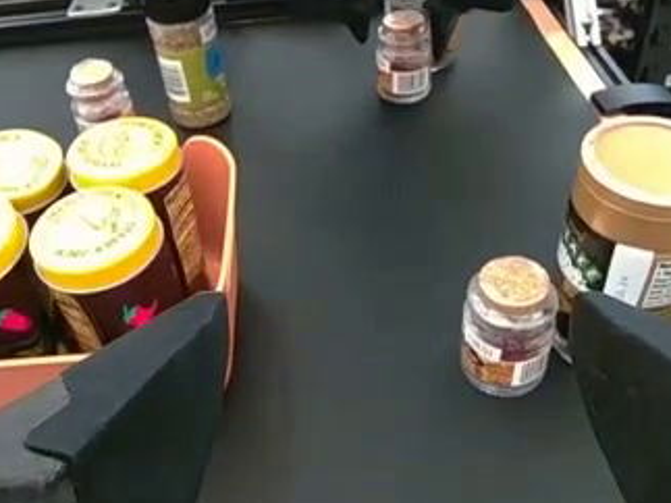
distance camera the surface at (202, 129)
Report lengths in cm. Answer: Estimated at 49.7 cm.
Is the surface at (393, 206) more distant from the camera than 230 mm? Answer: yep
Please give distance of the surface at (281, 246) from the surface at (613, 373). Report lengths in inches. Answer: About 12.6 in.
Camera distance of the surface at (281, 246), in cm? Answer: Roughly 40.5 cm.
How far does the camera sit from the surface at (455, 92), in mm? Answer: 510 mm, roughly.
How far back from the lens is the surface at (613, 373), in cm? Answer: The depth is 9.2 cm.
